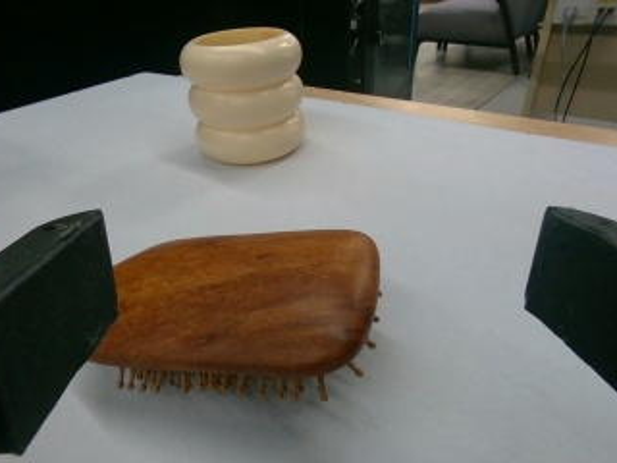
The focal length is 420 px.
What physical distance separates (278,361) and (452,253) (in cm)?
15.1

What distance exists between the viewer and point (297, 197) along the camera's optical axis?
0.319 m

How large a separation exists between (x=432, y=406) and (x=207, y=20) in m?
1.415

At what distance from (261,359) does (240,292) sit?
0.030 metres

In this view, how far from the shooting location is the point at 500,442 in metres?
0.158

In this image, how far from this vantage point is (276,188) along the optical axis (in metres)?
0.335

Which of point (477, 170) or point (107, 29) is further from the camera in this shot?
point (107, 29)

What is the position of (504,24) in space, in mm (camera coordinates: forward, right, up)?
(3050, 1402, 1489)

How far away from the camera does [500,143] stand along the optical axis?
1.251 feet

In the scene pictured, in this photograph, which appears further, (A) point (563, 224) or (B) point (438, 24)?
(B) point (438, 24)

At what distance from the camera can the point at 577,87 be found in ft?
4.329

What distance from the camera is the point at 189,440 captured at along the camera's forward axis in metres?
0.163

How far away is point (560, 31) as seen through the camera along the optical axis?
51.06 inches

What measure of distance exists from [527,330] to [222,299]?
0.144 metres

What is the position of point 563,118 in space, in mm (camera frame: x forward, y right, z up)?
(1371, 818, 362)

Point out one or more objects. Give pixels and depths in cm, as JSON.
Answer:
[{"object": "hairbrush", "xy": [249, 298], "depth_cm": 15.9}]

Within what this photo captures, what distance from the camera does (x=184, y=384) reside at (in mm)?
182

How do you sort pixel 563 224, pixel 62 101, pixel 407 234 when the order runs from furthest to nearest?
pixel 62 101 > pixel 407 234 > pixel 563 224
